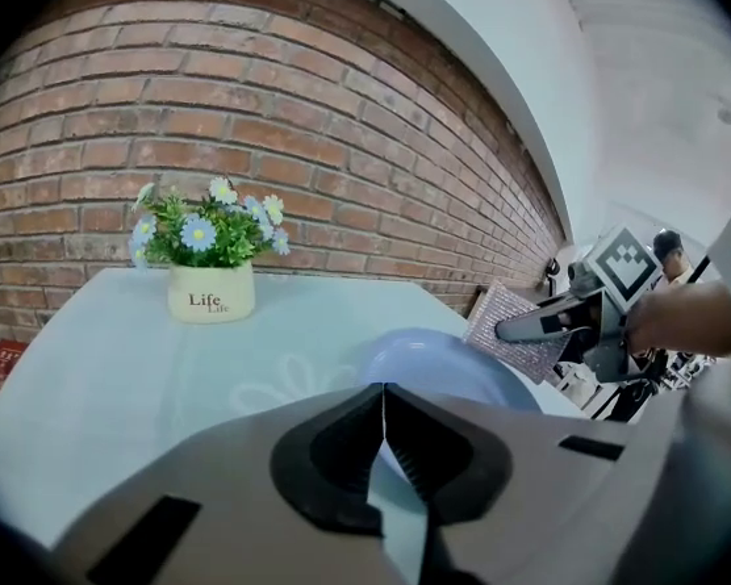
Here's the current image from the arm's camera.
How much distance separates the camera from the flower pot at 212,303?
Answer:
21.8 centimetres from the camera.
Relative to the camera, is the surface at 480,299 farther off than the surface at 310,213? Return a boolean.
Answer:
true
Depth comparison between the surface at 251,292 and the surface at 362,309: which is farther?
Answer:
The surface at 362,309 is the more distant one.
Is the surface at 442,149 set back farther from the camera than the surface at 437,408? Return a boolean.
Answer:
true
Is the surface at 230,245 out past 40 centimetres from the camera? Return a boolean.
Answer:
false
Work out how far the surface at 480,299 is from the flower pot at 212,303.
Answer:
About 104.4 centimetres apart.
